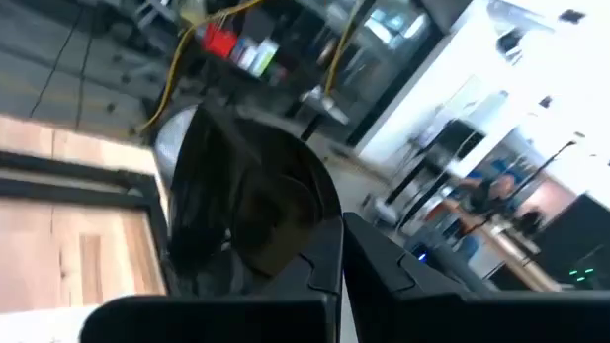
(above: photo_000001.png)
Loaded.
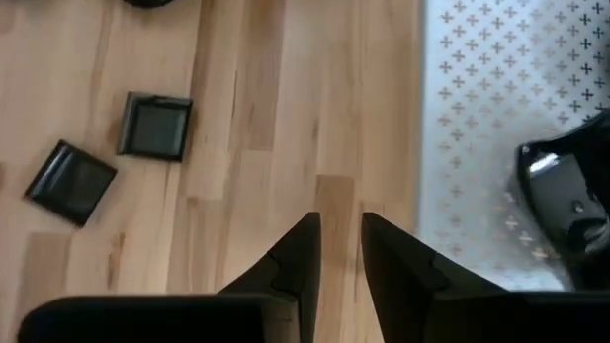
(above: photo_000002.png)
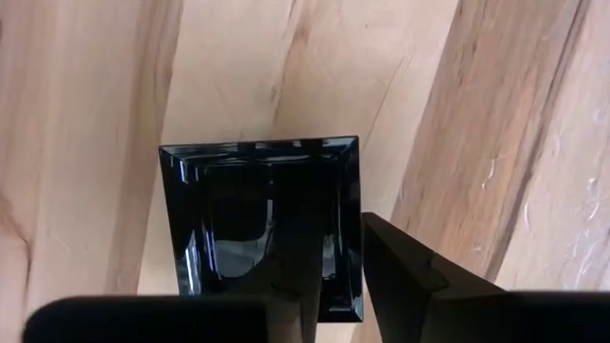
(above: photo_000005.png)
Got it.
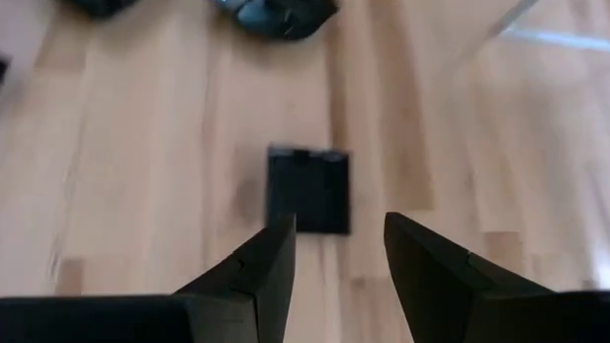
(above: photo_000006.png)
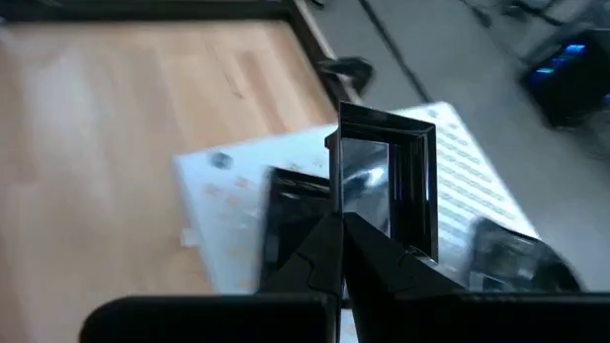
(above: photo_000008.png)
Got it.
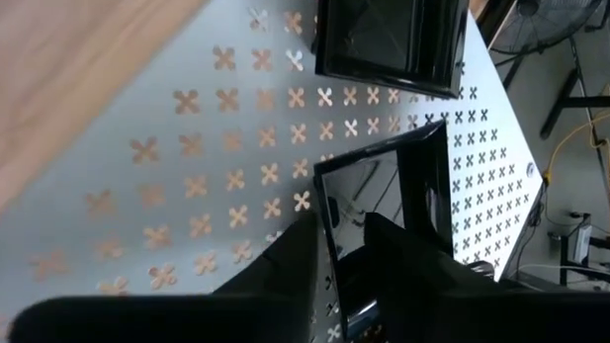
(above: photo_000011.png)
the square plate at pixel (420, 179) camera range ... 0.14 metres
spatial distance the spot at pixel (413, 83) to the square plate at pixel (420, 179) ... 0.04 metres
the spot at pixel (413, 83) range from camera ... 0.11 metres
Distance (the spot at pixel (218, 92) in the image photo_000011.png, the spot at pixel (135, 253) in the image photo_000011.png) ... 0.05 metres
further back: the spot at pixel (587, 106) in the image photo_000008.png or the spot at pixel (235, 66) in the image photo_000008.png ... The spot at pixel (587, 106) in the image photo_000008.png
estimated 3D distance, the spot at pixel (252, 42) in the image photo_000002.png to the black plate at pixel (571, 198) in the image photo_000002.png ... 0.29 metres
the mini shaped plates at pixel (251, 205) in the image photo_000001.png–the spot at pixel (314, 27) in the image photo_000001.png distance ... 3.75 metres
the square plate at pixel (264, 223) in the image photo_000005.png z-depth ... 0.11 metres
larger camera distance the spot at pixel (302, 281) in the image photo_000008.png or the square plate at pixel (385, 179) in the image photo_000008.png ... The square plate at pixel (385, 179) in the image photo_000008.png
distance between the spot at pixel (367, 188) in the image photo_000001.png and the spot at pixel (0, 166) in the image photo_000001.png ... 4.16 metres
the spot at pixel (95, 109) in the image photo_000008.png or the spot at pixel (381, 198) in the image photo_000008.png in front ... The spot at pixel (381, 198) in the image photo_000008.png
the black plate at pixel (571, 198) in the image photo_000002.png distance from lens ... 0.16 metres
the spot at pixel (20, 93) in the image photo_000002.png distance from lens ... 0.32 metres
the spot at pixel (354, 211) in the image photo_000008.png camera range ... 0.12 metres
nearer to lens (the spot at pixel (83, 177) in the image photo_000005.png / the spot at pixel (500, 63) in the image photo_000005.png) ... The spot at pixel (500, 63) in the image photo_000005.png
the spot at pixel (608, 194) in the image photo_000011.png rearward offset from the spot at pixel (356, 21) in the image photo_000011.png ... 3.23 metres
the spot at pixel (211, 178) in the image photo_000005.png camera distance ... 0.10 metres
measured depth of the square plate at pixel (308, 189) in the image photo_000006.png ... 0.23 metres
